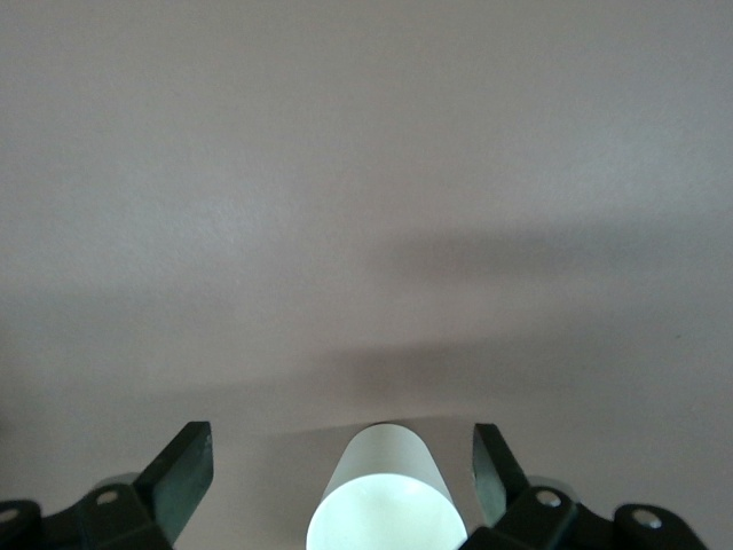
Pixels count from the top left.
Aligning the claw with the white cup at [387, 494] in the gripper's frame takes 22 millimetres to the right and 91 millimetres down.
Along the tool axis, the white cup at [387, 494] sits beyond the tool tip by 122 millimetres.
